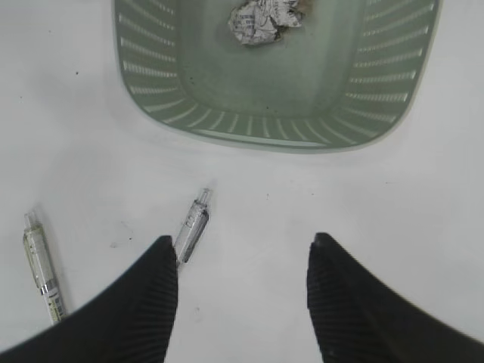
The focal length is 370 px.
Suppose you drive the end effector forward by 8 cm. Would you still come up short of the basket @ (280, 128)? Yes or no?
yes

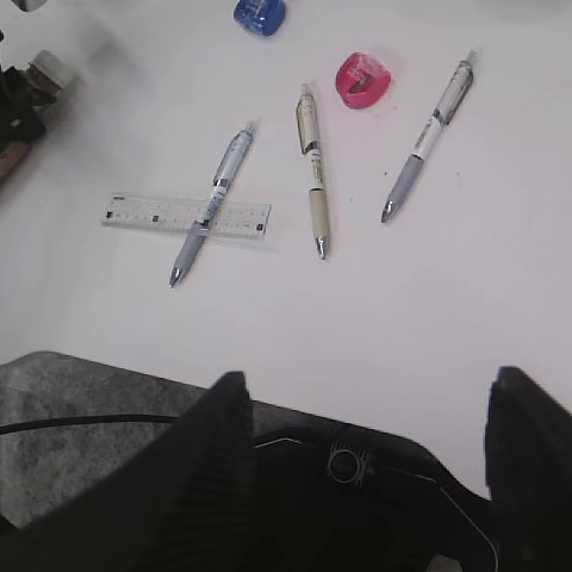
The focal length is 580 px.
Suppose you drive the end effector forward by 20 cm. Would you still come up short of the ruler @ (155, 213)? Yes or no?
yes

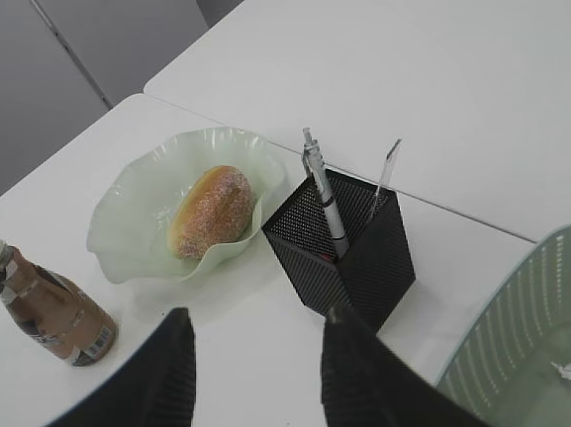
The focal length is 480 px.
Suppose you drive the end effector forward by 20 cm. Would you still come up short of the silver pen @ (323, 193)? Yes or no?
yes

